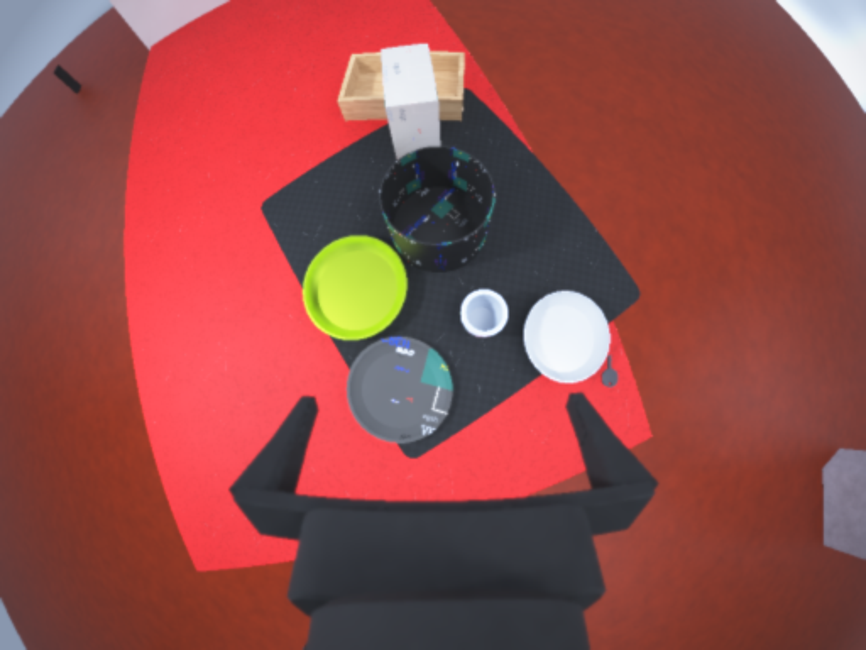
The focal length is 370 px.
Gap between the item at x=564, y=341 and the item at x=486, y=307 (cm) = 2.9
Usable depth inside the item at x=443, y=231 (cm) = 9.7
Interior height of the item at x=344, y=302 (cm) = 1.8
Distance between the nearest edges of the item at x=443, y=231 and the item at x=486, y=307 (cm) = 4.7
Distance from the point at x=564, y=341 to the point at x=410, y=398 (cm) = 21.2
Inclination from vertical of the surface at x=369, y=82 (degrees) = 89
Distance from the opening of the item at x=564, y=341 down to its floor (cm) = 2.1
